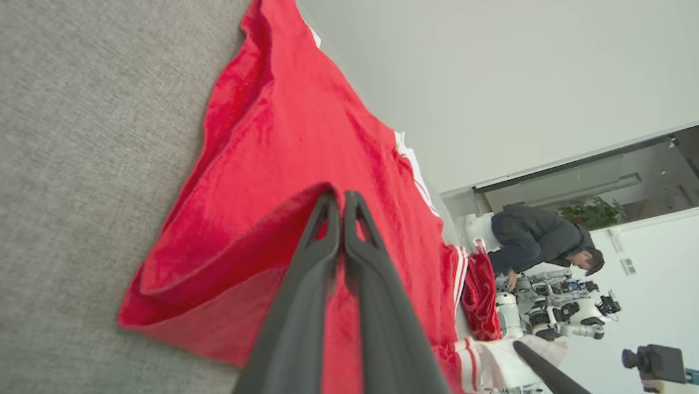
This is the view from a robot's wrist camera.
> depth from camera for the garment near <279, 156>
About 19.6 cm.
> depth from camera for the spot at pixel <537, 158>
About 108.7 cm.
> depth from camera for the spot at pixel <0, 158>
About 8.4 cm.
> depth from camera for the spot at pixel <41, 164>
About 9.3 cm.
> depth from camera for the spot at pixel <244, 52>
About 19.0 cm.
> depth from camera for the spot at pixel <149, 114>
About 12.9 cm.
